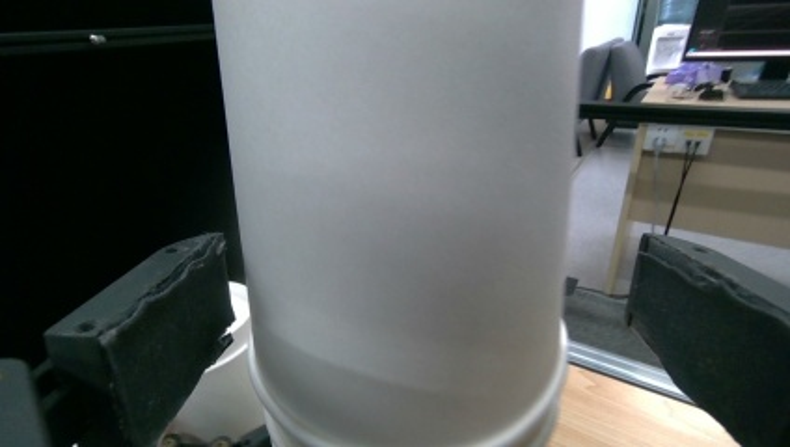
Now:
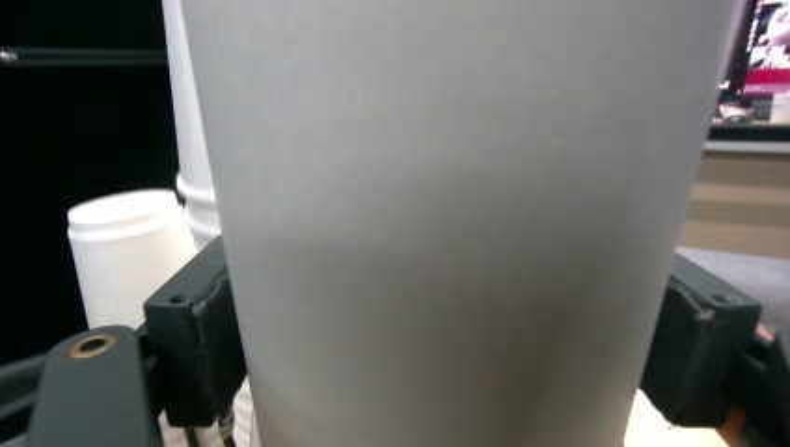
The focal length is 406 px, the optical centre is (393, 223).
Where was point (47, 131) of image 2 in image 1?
[134, 112]
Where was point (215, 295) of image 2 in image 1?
on the gripper
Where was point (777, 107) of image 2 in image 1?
out of view
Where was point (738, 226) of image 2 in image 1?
out of view
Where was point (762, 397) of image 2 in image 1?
on the gripper
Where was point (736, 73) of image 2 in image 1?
out of view
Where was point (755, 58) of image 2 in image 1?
out of view
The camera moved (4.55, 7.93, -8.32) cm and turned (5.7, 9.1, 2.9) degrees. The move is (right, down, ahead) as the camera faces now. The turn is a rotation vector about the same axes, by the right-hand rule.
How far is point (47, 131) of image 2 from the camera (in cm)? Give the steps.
Match in image 1: (134, 112)
Lens distortion: small
Without the rotation = (134, 112) rotated by (-5.7, -9.1, -2.9) degrees = (34, 159)
Disparity in y = 159 - 131 = 28 px
Pixels from centre = 159 - 223 = -64 px
Depth = (focal length × move down - pixels from centre × move ahead) / disparity = (406 × 7.93 - (-64) × (-8.32)) / 28 = (3219.58 - 532.48) / 28 = 2687.1 / 28 = 96.0 cm
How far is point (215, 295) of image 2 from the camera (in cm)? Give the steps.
Match in image 1: it moves with the camera, so can't triangulate
Depth by eye ≈ 6.8 cm
